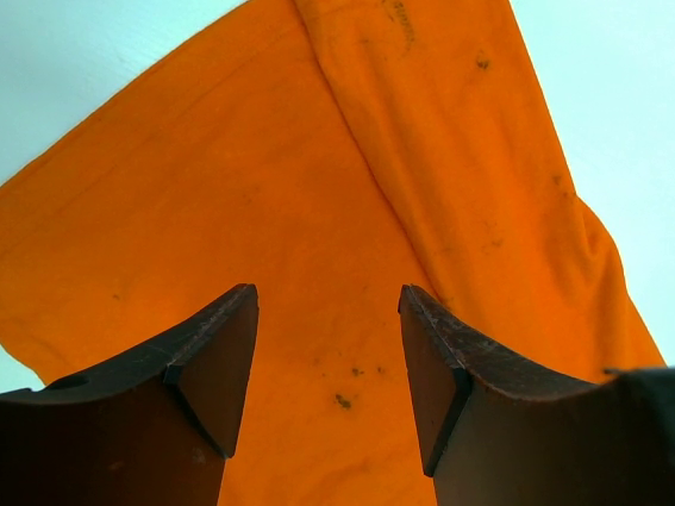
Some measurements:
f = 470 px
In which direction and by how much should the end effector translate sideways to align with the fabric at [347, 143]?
Best guess: 7 millimetres to the right.
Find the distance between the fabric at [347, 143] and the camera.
About 242 millimetres.
